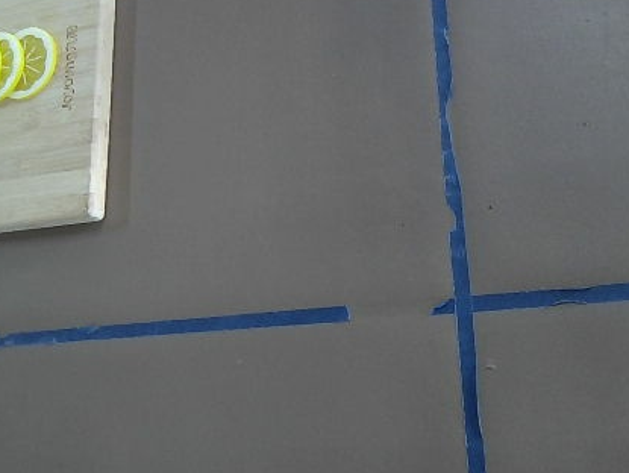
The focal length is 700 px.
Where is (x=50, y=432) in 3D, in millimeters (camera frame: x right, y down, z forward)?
(-185, 138, 499)

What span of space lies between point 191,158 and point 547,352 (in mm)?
274

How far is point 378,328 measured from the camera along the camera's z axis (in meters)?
0.43

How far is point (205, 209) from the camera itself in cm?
49.2

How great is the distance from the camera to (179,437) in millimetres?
465

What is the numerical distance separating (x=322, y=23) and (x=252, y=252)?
16.8 centimetres

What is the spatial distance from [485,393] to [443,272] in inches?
2.95

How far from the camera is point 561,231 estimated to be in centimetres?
40.9

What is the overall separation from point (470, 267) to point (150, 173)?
0.793 ft

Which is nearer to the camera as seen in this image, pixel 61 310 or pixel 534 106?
pixel 534 106

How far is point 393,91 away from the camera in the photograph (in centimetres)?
46.1

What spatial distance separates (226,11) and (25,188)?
20.2 centimetres

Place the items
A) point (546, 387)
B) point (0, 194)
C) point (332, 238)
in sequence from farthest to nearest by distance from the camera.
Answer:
point (0, 194), point (332, 238), point (546, 387)

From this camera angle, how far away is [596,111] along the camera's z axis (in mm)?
415

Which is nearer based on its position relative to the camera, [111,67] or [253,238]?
[253,238]

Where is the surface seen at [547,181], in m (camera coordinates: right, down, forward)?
(0.139, -0.033, 0.417)

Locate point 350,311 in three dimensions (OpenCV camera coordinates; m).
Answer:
(0.023, 0.047, 0.443)

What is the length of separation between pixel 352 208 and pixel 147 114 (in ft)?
0.59

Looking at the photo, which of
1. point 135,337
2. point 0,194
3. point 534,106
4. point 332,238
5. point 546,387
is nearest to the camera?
point 546,387

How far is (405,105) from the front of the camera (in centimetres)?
45.7

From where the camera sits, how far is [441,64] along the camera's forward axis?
17.84 inches

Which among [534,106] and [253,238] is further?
[253,238]

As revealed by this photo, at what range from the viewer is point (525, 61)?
435mm
